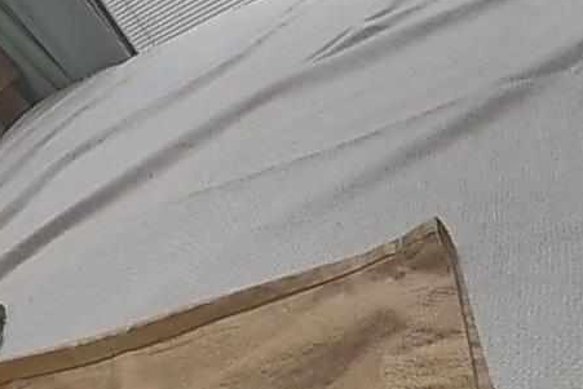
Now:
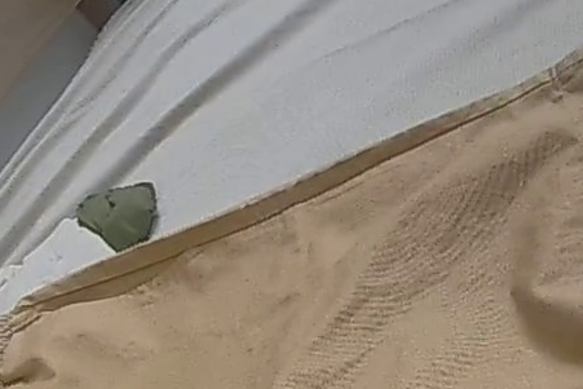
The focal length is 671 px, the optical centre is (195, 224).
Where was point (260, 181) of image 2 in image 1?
[101, 320]
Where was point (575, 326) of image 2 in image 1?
out of view
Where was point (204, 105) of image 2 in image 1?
[72, 228]
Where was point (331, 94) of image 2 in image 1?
[187, 237]
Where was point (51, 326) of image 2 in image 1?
out of view
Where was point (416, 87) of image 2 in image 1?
[267, 241]
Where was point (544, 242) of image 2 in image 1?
out of view
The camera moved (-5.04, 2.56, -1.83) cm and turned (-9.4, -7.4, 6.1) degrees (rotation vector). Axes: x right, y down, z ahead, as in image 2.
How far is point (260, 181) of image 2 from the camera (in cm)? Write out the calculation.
Same point in image 1: (101, 320)
Lens distortion: small
Corrected for the turn = (101, 320) rotated by (9.4, 7.4, -6.1) degrees = (194, 214)
Shift in x = 194 - 260 = -66 px
Pixels from centre = 194 - 195 = -1 px
Depth = (focal length * move right - pixels from centre * move ahead) / shift = (671 * (-5.04) - (-1) * (-1.83)) / (-66) = (-3381.84 - 1.83) / (-66) = -3383.67 / (-66) = 51.3 cm
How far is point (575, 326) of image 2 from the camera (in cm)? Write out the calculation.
Same point in image 1: out of view, so can't triangulate
Depth ~ 22.3 cm
